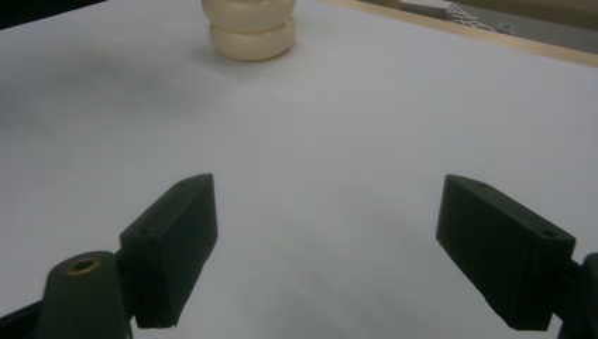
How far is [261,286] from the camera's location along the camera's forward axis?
0.559ft

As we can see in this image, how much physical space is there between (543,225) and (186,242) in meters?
0.09

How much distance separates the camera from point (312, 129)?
0.865 ft

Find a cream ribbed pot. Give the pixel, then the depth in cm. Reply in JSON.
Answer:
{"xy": [248, 27], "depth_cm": 31.7}

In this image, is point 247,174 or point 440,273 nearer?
point 440,273

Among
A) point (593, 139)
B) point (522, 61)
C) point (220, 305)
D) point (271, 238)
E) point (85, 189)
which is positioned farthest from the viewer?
point (522, 61)

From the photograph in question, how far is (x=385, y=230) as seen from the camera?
19.3 cm

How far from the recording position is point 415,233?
0.626 feet

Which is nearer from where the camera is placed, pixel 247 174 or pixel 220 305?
pixel 220 305

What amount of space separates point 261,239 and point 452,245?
0.396 ft

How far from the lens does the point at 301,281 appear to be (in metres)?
0.17

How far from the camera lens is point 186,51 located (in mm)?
367

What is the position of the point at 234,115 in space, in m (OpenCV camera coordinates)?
(-0.058, -0.049, 0.279)

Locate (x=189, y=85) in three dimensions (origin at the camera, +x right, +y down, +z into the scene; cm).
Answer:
(-11.2, -8.6, 31.5)

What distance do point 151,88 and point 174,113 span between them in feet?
0.18

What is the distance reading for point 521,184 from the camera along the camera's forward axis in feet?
0.71

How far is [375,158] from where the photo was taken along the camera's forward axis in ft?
0.78
